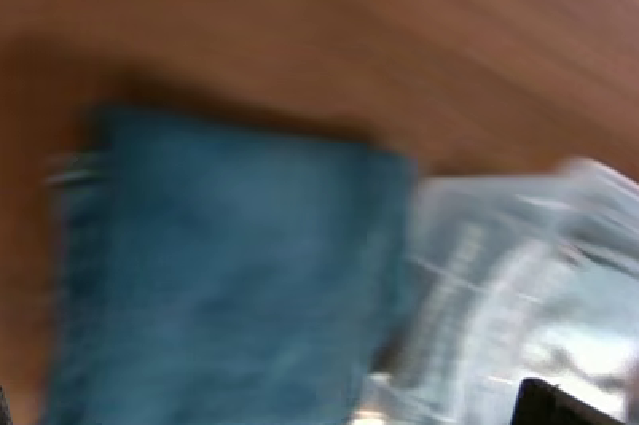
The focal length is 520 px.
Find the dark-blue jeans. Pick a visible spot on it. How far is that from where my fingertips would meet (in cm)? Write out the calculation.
Where the fingertips would meet: at (261, 410), depth ≈ 9.5 cm
Dark-blue jeans: at (217, 306), depth ≈ 30.4 cm
Ahead = object depth - fingertip depth = 30.4 - 9.5 = 20.9 cm
Right of the fingertips ≈ -2.8 cm
Down from the fingertips ≈ 1.3 cm
Distance = √(ahead² + right² + down²) = √(20.9² + (-2.8)² + 1.3²) = 21.1 cm
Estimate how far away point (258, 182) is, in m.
0.309
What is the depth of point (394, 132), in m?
0.403
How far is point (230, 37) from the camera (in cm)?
33.7
